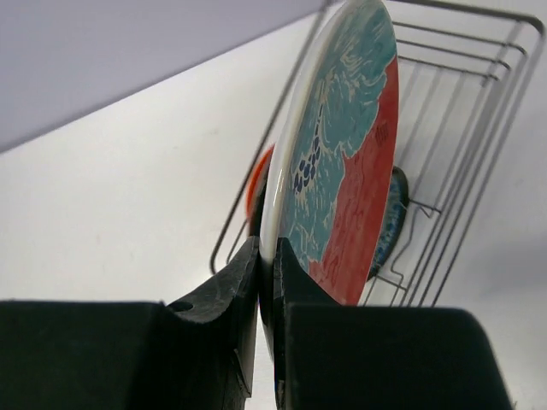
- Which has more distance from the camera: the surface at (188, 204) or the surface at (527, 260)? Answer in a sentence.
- That would be the surface at (188, 204).
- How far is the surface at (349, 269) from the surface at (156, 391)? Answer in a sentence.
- That's roughly 23.0 cm.
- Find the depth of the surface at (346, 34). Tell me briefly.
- About 17.3 cm.
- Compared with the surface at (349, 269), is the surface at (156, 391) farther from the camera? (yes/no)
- No
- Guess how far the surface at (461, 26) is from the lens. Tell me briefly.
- 47.4 cm.
